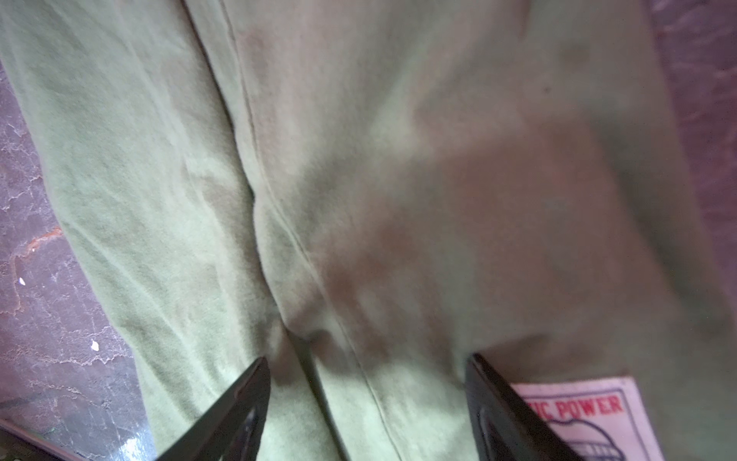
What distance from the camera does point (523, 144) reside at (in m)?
0.074

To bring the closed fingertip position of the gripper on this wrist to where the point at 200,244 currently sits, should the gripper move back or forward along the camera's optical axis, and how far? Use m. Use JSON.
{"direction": "forward", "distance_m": 0.018}

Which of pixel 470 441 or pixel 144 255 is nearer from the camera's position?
pixel 470 441

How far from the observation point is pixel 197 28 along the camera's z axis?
0.087 m

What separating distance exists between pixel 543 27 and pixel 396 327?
3.74 inches

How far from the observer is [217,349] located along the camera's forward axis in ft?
0.393

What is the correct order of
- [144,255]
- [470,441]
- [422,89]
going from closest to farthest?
[422,89] < [470,441] < [144,255]

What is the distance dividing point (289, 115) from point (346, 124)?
0.019 m

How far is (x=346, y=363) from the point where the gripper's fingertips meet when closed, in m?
0.010

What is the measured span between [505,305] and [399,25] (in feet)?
0.279

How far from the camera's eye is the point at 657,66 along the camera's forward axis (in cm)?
6.3

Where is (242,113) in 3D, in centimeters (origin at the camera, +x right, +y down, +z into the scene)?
(-4.1, -3.5, 8.8)

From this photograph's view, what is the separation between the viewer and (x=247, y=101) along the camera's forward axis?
0.282ft

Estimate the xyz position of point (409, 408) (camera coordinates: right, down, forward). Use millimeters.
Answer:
(18, 66, 99)

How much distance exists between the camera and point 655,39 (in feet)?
0.204

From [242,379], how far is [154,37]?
0.114 meters

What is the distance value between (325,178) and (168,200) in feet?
0.252

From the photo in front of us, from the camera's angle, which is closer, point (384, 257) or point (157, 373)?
point (384, 257)

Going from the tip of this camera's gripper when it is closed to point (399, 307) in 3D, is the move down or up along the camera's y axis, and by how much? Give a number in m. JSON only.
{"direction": "up", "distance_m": 0.022}

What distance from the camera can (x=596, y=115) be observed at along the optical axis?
0.226ft

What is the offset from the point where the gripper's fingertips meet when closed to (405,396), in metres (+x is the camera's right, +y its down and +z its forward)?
(0.017, 0.011, 0.004)

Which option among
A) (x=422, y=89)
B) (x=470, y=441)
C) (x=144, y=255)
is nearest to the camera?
(x=422, y=89)

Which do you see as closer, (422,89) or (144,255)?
(422,89)

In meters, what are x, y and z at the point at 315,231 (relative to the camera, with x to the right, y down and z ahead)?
(-0.017, 0.002, 0.092)

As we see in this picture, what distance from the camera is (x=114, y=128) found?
114mm

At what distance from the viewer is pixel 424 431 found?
99mm

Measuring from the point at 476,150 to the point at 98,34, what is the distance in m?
0.151
